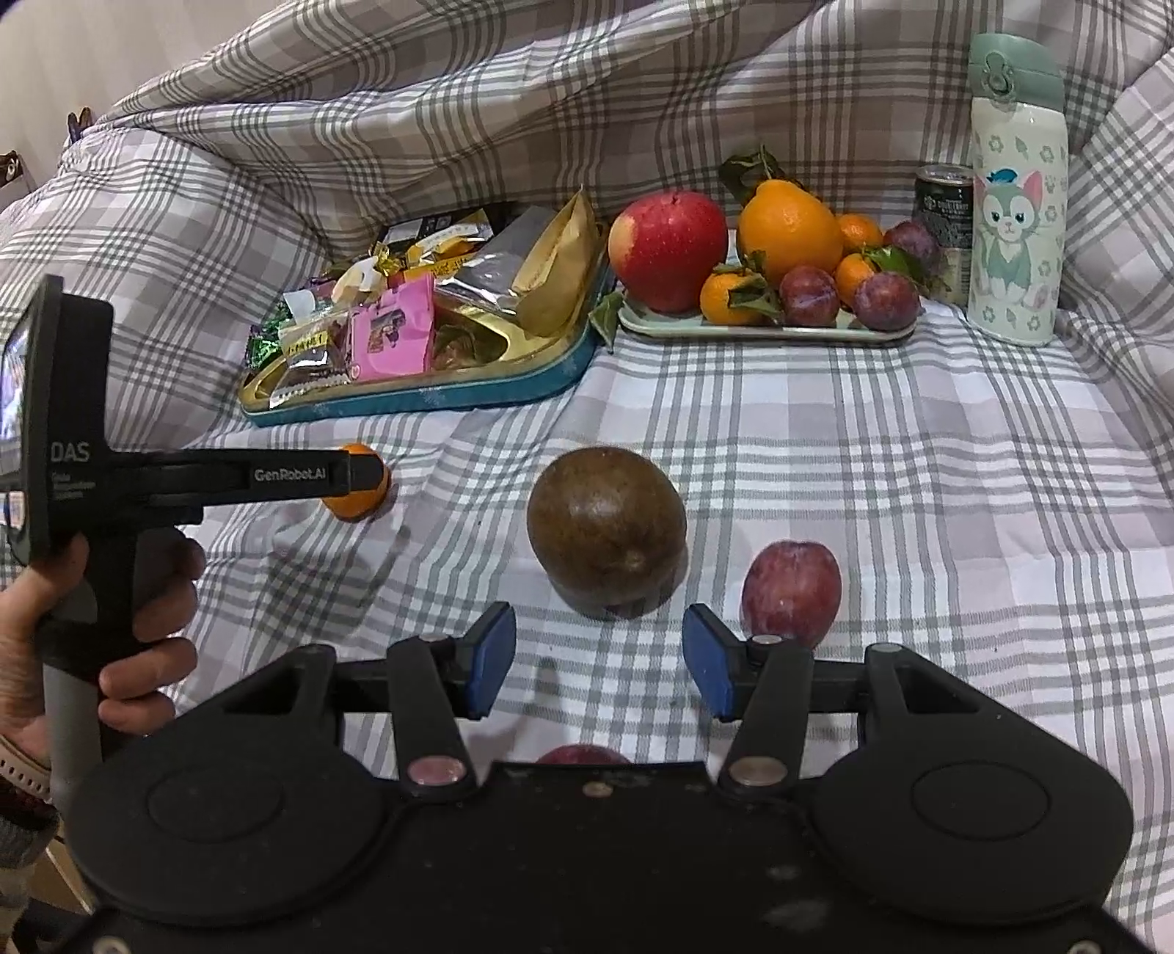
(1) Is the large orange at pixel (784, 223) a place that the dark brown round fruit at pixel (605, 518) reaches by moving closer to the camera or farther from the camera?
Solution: Farther
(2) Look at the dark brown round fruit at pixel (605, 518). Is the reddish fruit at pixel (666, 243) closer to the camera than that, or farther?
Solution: Farther
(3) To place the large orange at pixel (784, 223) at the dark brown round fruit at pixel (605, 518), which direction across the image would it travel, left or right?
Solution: Left
